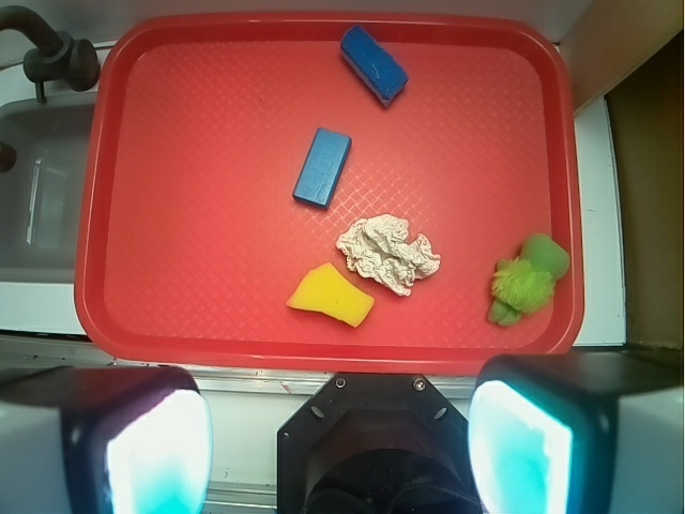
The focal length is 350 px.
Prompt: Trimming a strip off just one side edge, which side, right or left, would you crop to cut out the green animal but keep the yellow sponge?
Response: Right

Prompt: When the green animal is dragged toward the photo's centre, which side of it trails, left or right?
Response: Right

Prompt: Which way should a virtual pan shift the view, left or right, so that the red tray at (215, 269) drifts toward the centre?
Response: Left

